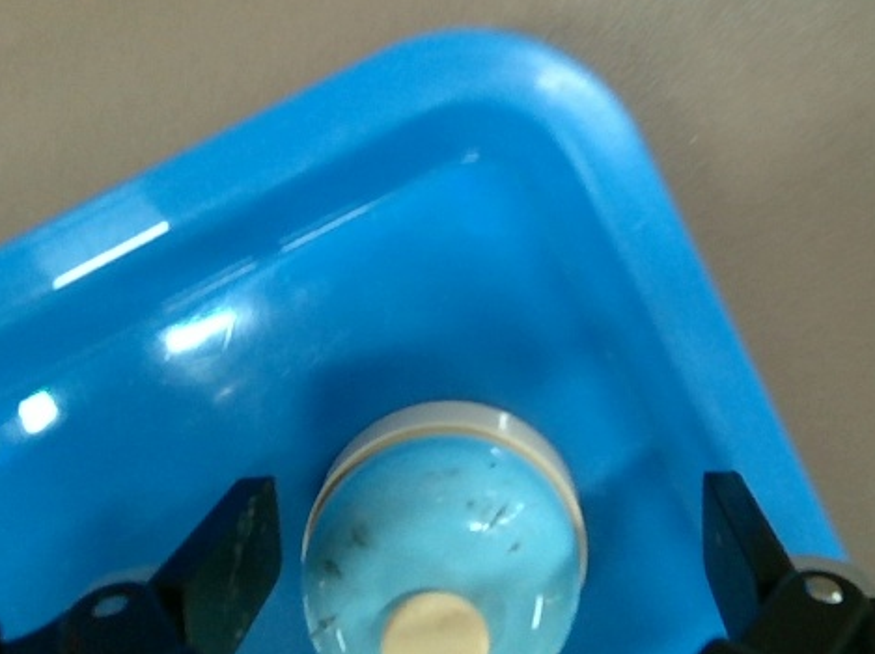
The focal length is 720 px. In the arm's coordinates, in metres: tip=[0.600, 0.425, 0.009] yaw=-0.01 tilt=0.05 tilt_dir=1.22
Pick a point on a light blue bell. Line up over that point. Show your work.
Light blue bell: at (444, 530)
Spot straight below the gripper: (490, 487)
Gap right in the picture ≈ -0.008 m
Gap up in the picture ≈ 0.006 m (measured parallel to the ground, though from here the point appears below the landing spot)
Picture right, in the arm's axes = (cos(yaw), sin(yaw)) = (cos(-0.01), sin(-0.01)) = (1.000, -0.010)
Picture up, in the arm's axes = (-sin(yaw), cos(yaw)) = (0.010, 1.000)
Move = gap right * picture right + gap up * picture up = -0.008 * (1.000, -0.010) + 0.006 * (0.010, 1.000) = (-0.008, 0.006) m
Target = tip + move = (0.600, 0.425) + (-0.008, 0.006) = (0.592, 0.431) m
Distance to move = sqrt((-0.008)^2 + 0.006^2) = 0.010 m
Lined up already (within 0.02 m)? 0.010 < 0.02, so yes
